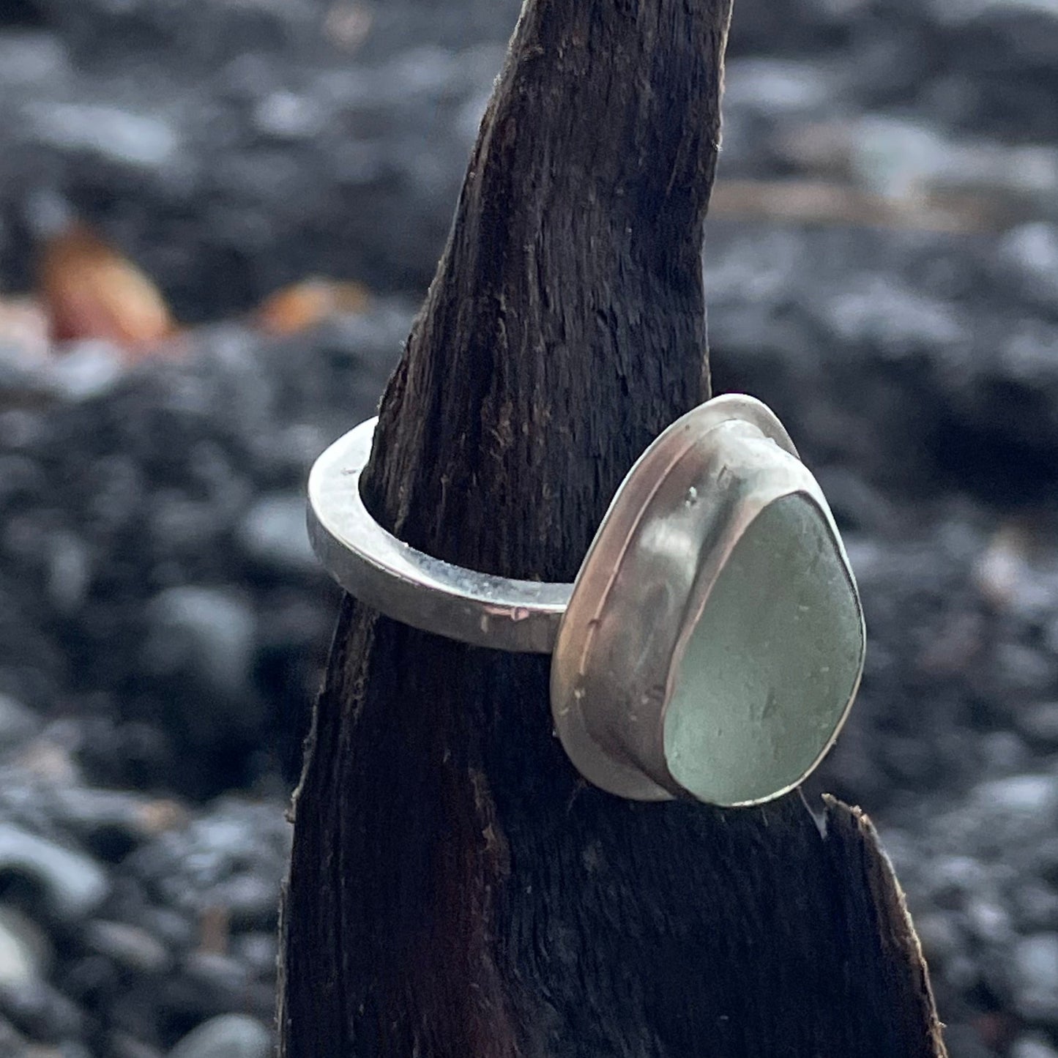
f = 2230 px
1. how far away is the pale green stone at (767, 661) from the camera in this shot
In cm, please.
Around 10.5 cm.
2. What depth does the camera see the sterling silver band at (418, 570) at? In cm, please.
Depth: 10.7 cm.
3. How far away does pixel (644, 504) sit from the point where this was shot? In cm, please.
10.2 cm or so.
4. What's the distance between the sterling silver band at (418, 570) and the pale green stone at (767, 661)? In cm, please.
Around 1.7 cm, point to point.
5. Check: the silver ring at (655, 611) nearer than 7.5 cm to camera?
no
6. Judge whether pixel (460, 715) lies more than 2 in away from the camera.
yes
